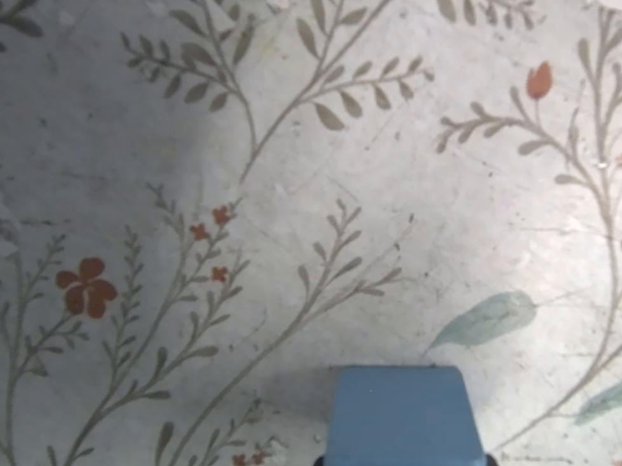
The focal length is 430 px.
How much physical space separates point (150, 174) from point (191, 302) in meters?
0.029

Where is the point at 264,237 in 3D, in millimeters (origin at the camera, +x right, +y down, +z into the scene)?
(-9, 1, 102)

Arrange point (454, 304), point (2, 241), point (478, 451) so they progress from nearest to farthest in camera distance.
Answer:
point (478, 451) < point (454, 304) < point (2, 241)

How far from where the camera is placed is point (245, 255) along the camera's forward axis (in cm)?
10.4

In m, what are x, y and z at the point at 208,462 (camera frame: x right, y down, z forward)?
(-0.026, 0.057, 0.121)

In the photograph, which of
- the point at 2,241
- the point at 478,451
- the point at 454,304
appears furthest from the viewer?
the point at 2,241

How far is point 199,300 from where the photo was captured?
110 mm

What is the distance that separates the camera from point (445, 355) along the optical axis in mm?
100

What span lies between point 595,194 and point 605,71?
0.079ft

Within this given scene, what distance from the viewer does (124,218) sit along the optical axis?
108 mm

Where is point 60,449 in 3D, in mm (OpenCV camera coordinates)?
(-64, 53, 129)

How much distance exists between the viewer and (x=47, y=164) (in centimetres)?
10.9

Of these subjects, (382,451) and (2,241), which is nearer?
(382,451)

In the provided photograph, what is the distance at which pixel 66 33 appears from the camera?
101 millimetres

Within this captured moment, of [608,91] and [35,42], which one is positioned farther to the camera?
[35,42]

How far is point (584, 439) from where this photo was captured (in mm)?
97

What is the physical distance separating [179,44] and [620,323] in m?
0.114

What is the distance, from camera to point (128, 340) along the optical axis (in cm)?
11.7

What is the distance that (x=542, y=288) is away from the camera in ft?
0.298

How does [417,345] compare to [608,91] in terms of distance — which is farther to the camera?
[417,345]

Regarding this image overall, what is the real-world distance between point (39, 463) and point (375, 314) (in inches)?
3.91

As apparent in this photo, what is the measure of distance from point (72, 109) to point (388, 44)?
0.069m
